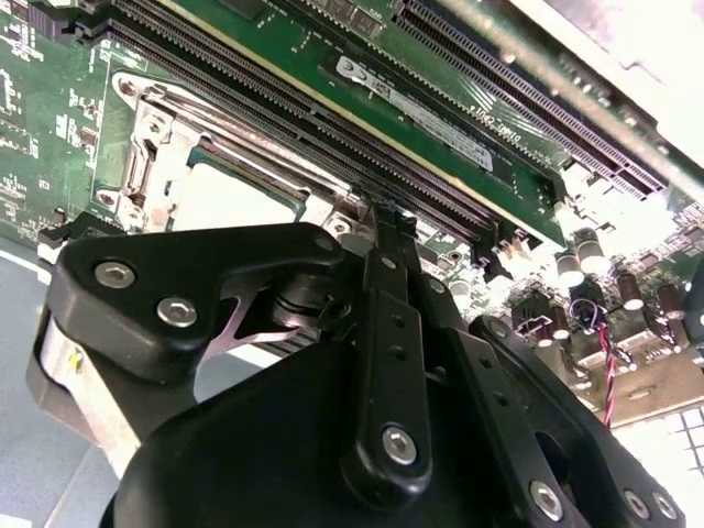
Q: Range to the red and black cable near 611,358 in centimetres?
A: 15.2 cm
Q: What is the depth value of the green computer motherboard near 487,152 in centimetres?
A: 11.8 cm
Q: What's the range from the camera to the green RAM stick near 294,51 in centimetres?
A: 9.7 cm
